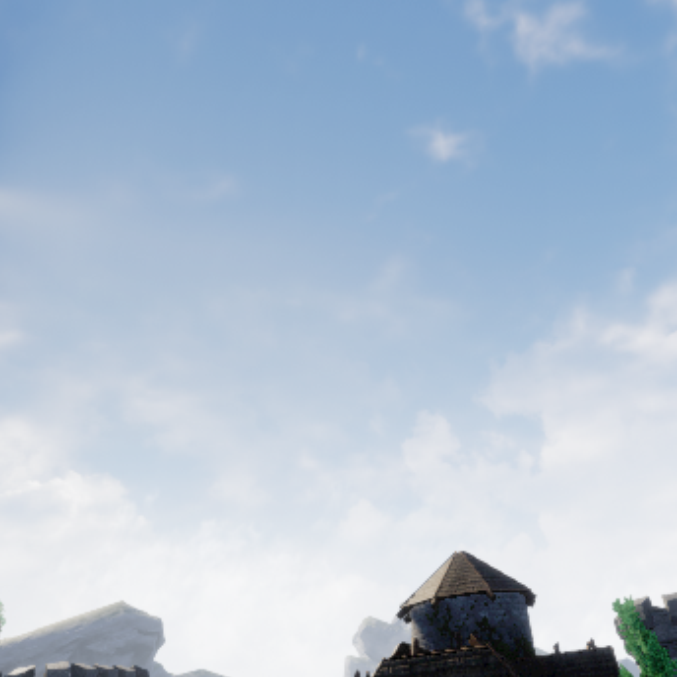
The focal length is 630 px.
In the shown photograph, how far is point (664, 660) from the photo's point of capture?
16.0m

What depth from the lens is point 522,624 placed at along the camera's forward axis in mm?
26880

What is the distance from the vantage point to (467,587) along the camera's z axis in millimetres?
27058

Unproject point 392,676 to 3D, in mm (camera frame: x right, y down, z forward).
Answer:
(1616, 8996, 16535)

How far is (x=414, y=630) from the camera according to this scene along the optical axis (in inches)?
1109

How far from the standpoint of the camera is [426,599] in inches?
1075

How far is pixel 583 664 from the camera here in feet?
82.3

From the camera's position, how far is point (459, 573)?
28304mm

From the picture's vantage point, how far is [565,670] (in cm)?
2512

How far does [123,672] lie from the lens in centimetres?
5113

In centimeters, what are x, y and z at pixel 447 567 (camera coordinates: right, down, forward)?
(542, 1079, 2892)
